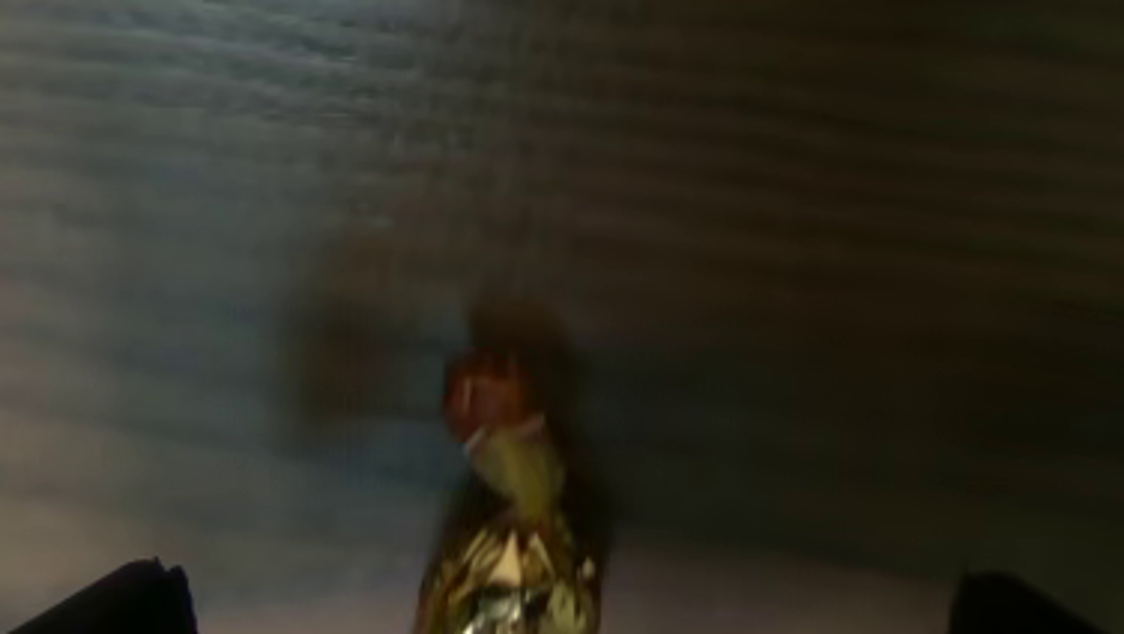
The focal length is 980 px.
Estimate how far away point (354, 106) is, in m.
0.10
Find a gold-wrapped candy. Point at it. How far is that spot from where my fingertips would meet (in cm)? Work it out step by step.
Where the fingertips would meet: at (583, 573), depth ≈ 9.9 cm
Gold-wrapped candy: at (509, 593), depth ≈ 10.6 cm
Ahead = object depth − fingertip depth = 10.6 − 9.9 = 0.7 cm
Right of the fingertips ≈ -0.8 cm
Down from the fingertips ≈ 0.4 cm
Total distance = √(ahead² + right² + down²) = √(0.7² + (-0.8)² + 0.4²) = 1.1 cm
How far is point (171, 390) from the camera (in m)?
0.11
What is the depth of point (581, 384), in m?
0.11
